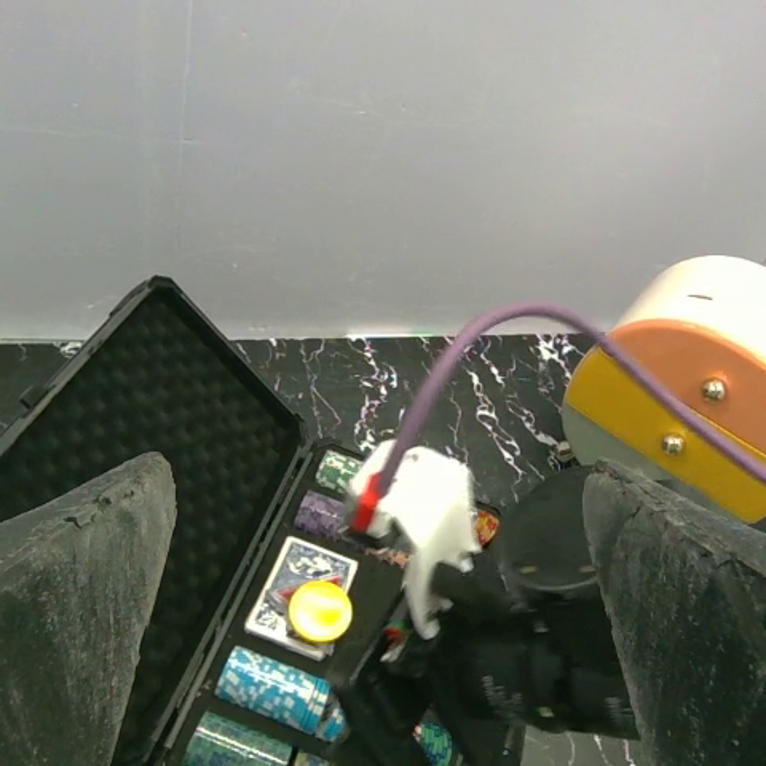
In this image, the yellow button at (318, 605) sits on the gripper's left.
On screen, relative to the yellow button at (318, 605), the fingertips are higher.
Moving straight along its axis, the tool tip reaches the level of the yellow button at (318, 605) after 0.14 metres.
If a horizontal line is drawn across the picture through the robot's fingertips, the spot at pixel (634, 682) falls below it.
